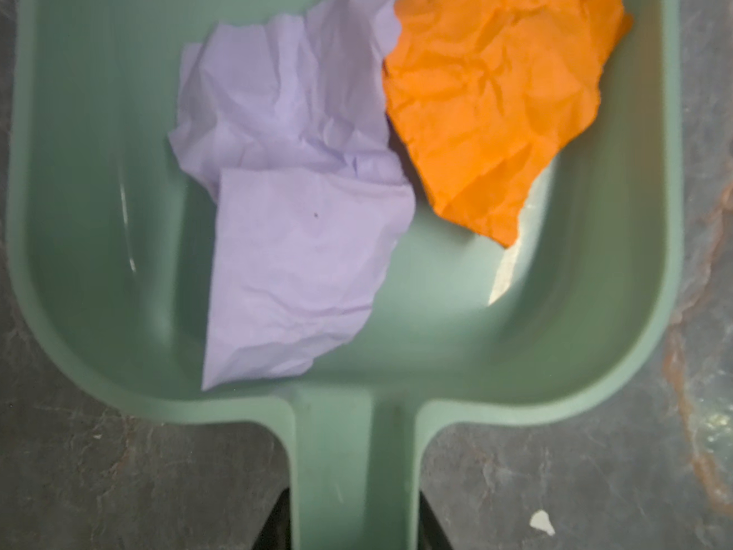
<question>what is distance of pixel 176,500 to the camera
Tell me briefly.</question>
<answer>The camera is separated from pixel 176,500 by 120 millimeters.</answer>
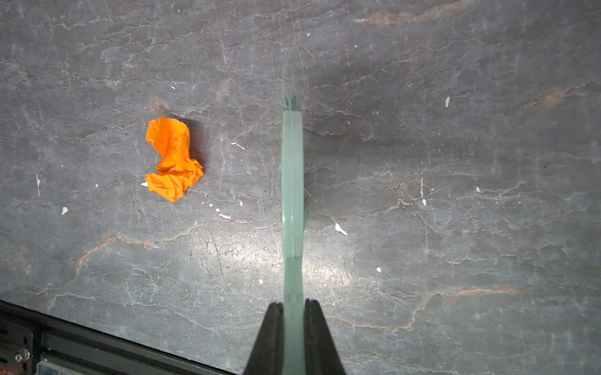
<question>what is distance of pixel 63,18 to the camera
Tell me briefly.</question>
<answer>The camera is separated from pixel 63,18 by 236 millimeters.</answer>
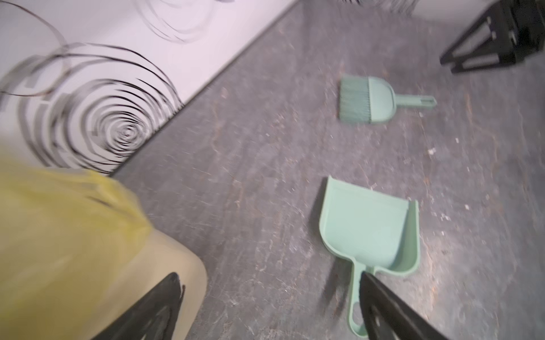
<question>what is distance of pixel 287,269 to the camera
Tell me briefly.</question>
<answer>The camera is separated from pixel 287,269 by 298 millimeters.</answer>
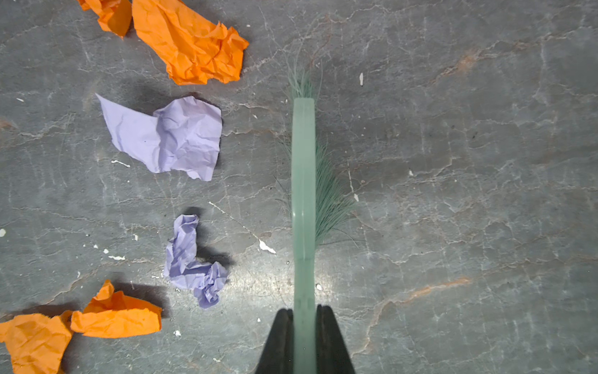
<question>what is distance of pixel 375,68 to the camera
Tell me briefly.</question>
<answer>The camera is separated from pixel 375,68 by 191 millimeters.</answer>
